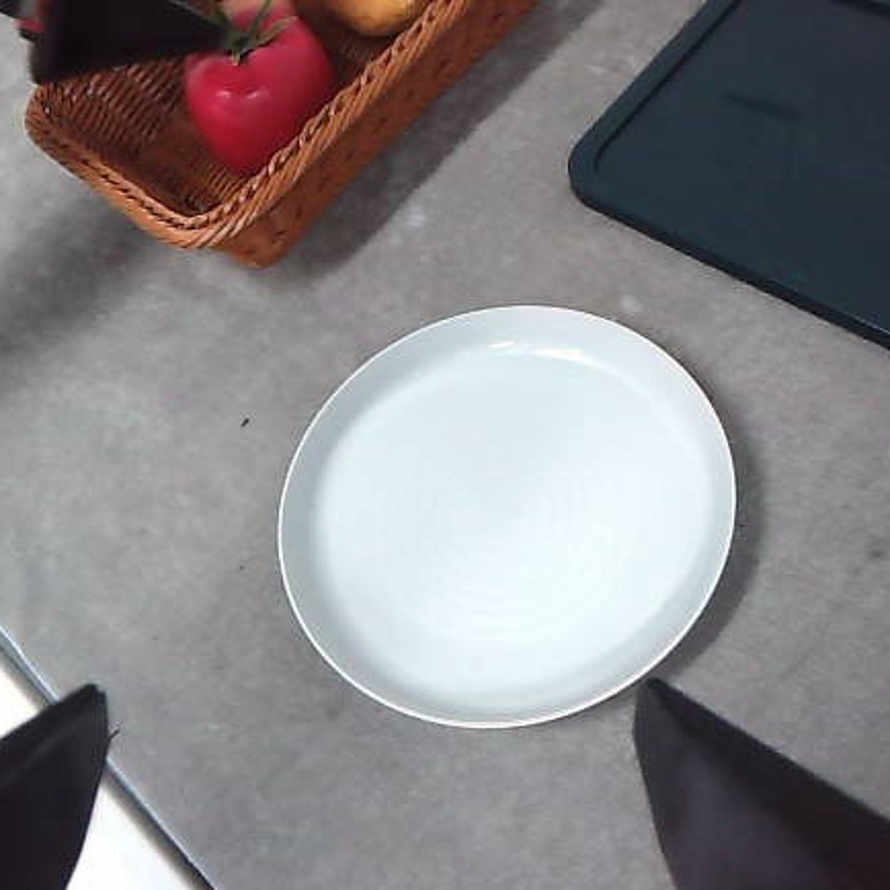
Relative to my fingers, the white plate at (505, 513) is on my right.
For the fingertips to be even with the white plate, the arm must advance 25 centimetres.
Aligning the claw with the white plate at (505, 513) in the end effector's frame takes 6 centimetres right and 8 centimetres down.
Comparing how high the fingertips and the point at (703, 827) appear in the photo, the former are higher.
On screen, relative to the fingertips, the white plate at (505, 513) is higher.
